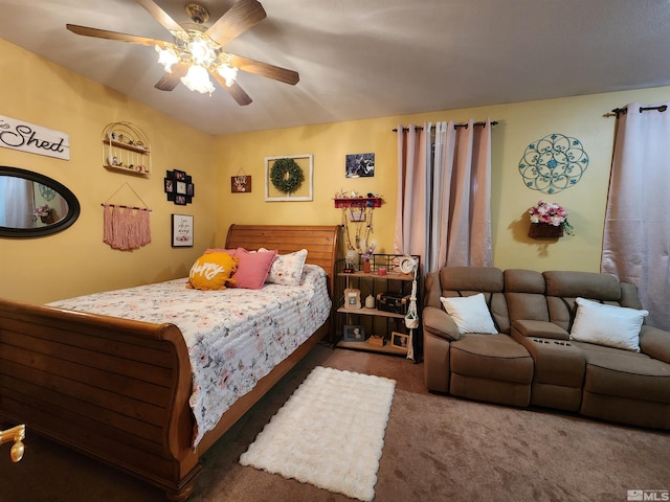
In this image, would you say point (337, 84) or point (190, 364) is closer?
point (190, 364)

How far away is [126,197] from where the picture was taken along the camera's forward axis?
2660 millimetres

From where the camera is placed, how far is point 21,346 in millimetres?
1480

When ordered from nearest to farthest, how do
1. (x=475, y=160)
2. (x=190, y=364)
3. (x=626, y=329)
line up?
(x=190, y=364), (x=626, y=329), (x=475, y=160)

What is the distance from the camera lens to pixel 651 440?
1.66m

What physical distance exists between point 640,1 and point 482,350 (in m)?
2.29

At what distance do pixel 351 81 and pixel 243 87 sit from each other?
100cm

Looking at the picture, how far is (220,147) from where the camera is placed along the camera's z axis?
373cm

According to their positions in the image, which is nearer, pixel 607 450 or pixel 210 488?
pixel 210 488

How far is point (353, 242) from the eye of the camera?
3.27 meters

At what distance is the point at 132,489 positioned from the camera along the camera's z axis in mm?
1291

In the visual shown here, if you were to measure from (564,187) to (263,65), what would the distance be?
2953mm

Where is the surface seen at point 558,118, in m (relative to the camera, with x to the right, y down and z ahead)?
(2.20, -1.30, 2.57)

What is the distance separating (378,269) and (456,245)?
0.89m

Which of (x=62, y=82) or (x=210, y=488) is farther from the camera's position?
(x=62, y=82)

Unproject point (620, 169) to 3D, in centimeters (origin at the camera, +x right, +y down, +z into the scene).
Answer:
(262, -74, 240)

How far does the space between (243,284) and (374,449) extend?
1.67m

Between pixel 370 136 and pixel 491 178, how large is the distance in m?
1.42

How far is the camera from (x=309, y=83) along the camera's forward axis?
2.36 m

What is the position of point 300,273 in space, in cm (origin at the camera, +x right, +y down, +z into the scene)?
(-35, 23, 269)

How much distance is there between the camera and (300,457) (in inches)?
58.6

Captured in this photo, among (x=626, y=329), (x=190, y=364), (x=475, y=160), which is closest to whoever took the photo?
(x=190, y=364)

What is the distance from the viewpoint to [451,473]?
1.42 meters
